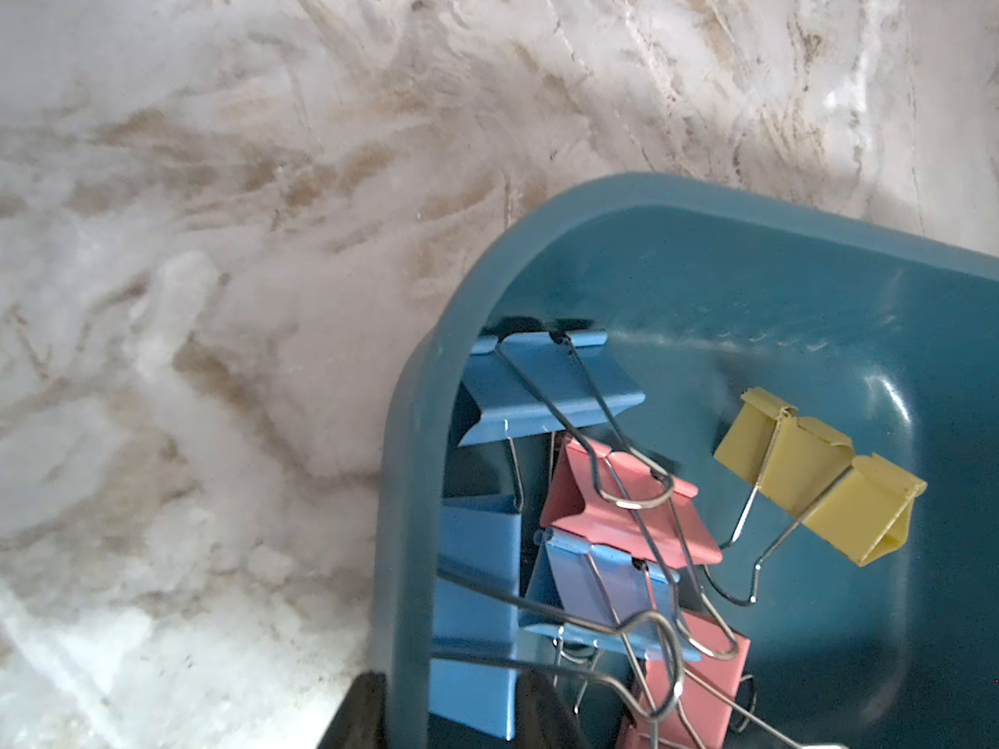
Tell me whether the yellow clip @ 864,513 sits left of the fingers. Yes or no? no
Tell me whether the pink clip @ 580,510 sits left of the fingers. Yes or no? no
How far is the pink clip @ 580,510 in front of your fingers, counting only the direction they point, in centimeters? approx. 5.2 cm
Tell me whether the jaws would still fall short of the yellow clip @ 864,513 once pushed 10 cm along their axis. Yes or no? no
